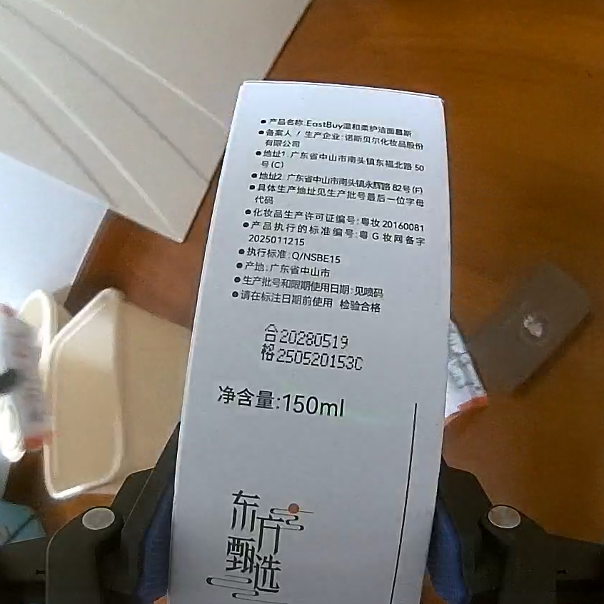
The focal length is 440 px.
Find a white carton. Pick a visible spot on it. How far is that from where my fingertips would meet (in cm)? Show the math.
Where the fingertips would meet: pixel (302, 442), depth ≈ 12.9 cm
White carton: pixel (318, 362), depth ≈ 8.8 cm
Ahead = object depth - fingertip depth = 8.8 - 12.9 = -4.1 cm
Right of the fingertips ≈ 0.3 cm
Down from the fingertips ≈ -2.8 cm
Straight-line distance = √(ahead² + right² + down²) = √((-4.1)² + 0.3² + (-2.8)²) = 5.0 cm
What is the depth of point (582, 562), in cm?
6.2
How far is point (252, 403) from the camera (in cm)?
8.7
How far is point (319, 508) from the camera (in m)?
0.081
